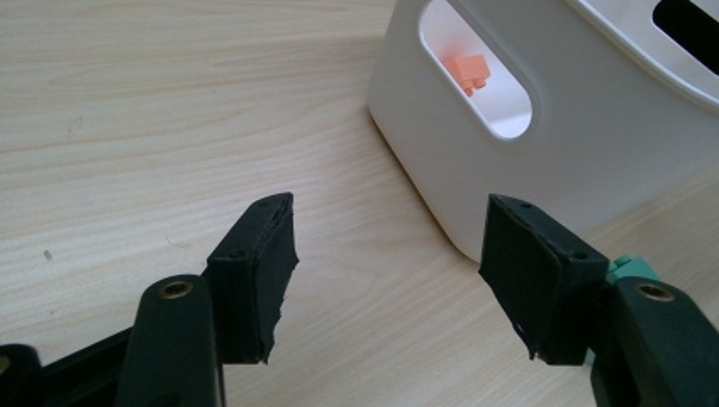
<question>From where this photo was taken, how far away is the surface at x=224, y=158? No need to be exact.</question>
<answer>~23 centimetres.</answer>
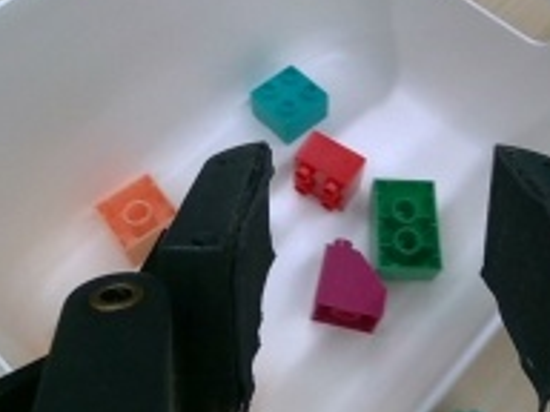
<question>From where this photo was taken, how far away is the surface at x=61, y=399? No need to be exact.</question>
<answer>~6 centimetres.</answer>
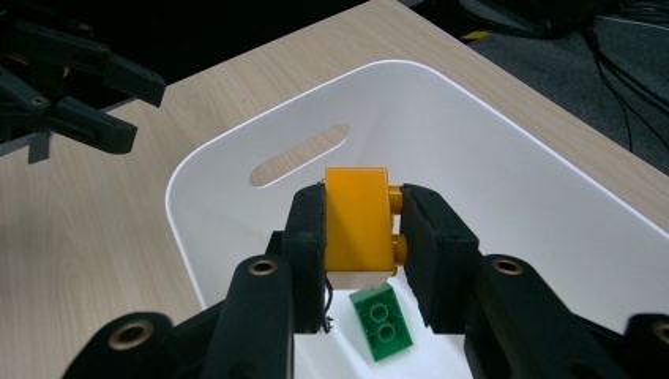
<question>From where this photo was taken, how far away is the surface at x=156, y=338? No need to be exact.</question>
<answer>~6 centimetres.</answer>
